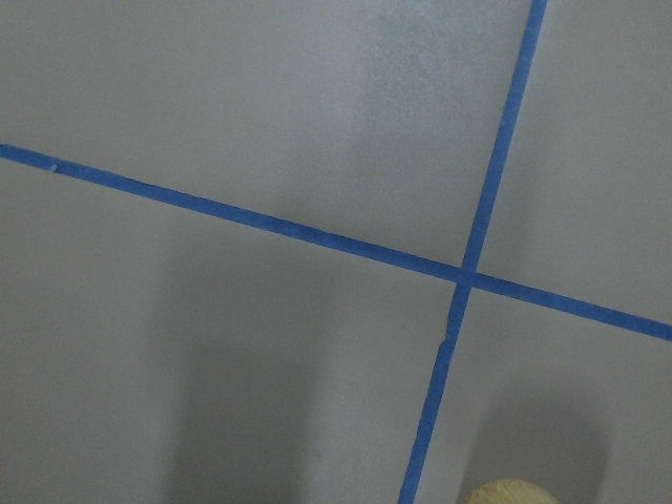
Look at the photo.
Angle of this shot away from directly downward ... 3 deg
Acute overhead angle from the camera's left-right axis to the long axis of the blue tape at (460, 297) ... 75 deg
